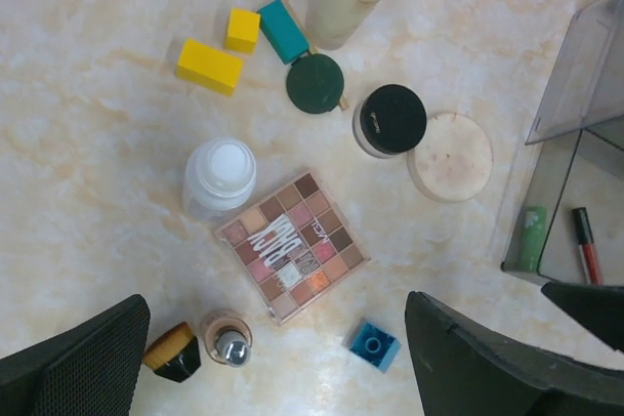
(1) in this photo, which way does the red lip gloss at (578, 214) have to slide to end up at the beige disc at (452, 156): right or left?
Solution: Left
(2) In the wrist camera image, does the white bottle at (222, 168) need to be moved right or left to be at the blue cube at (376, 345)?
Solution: Right
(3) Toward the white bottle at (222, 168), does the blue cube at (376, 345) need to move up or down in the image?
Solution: Up
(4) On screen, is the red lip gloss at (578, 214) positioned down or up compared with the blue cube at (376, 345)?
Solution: Up
